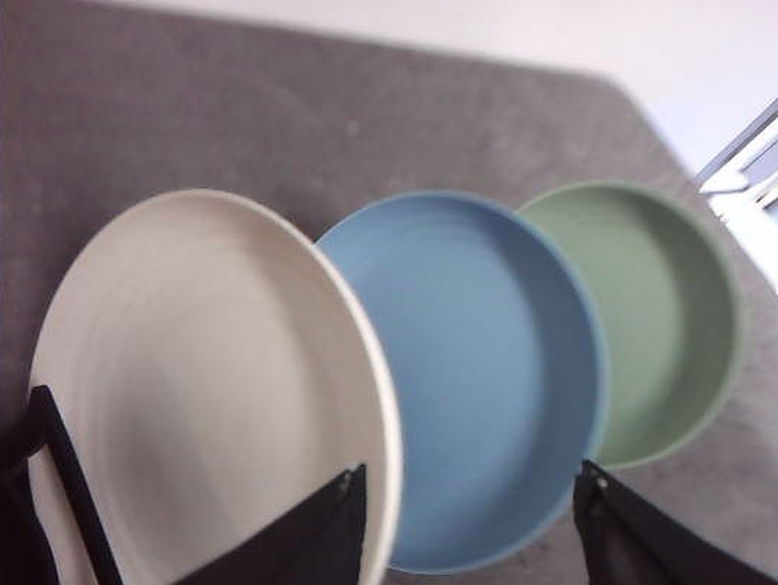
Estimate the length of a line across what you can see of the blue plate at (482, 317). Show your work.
True size ≈ 18.8 cm
Edges: (438, 191), (518, 547)
Size in pixels = √((518 - 438)² + (547 - 191)²) = 365 px
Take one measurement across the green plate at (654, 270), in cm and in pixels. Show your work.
True size ≈ 18.1 cm
Edges: (608, 183), (687, 441)
Size in pixels = √((687 - 608)² + (441 - 183)²) = 270 px
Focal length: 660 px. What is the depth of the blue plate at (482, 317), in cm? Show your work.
Distance from the camera = focal length · true size / size in pixels = 660 · 18.8 / 365 = 34.0 cm
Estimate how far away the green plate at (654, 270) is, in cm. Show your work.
Distance from the camera = focal length · true size / size in pixels = 660 · 18.1 / 270 = 44.2 cm
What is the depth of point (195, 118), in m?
0.521
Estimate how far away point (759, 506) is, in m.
0.624
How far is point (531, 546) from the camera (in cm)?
46.2
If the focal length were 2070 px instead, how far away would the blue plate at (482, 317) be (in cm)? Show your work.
Distance from the camera = focal length · true size / size in pixels = 2070 · 18.8 / 365 = 106.6 cm
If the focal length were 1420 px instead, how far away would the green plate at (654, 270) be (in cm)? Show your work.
Distance from the camera = focal length · true size / size in pixels = 1420 · 18.1 / 270 = 95.2 cm
